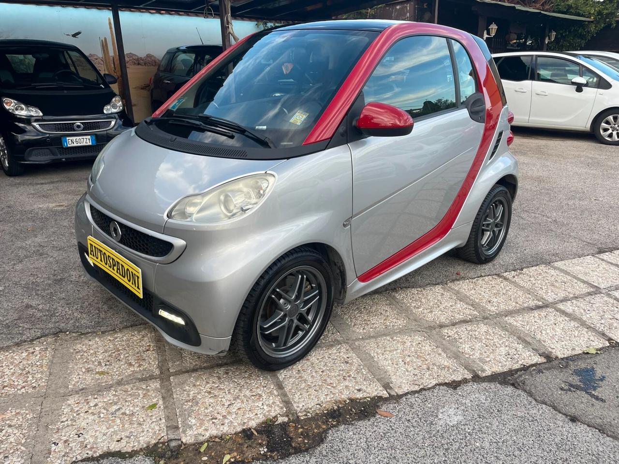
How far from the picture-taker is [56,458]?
1.93m

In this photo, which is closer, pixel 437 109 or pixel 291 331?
pixel 291 331

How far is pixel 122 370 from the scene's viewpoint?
8.07ft

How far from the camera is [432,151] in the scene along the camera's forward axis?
9.53ft

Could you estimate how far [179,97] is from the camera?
312 centimetres

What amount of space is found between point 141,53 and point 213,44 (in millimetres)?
1542

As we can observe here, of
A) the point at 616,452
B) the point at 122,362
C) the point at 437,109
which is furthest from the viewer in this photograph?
the point at 437,109

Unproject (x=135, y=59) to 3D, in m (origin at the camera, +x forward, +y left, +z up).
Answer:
(10.41, 3.76, 3.72)

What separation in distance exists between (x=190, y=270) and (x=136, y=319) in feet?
3.48

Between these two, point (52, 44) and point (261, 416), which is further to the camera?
point (52, 44)

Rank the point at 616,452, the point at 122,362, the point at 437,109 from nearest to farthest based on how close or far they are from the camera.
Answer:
the point at 616,452 → the point at 122,362 → the point at 437,109

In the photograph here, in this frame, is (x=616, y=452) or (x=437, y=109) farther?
(x=437, y=109)

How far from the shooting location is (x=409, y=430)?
214 cm

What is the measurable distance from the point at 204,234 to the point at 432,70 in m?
1.89

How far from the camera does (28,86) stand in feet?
19.6

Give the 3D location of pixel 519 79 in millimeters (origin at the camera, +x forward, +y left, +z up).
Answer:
(9422, -4091, 2968)

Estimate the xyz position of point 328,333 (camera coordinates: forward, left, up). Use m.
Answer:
(2.85, -0.11, -0.60)

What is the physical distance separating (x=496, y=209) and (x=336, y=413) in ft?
7.48

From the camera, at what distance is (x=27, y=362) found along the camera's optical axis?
251 cm

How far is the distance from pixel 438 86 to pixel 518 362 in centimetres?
172

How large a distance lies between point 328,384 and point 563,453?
106 centimetres

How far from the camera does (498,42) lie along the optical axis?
16359mm

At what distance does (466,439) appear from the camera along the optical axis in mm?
2107
